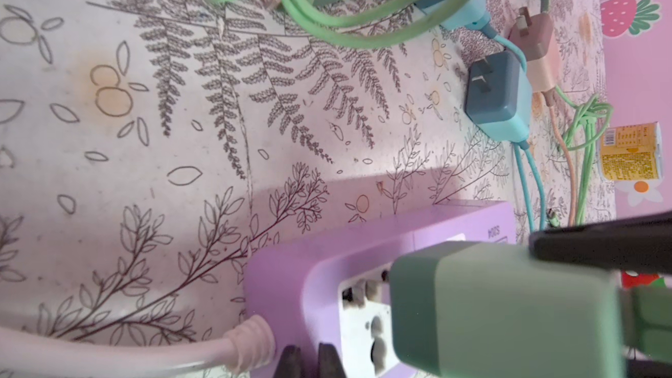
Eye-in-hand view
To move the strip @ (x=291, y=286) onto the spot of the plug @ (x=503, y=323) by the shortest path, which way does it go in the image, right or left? right
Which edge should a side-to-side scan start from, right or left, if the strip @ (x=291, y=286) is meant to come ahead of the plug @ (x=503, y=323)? left
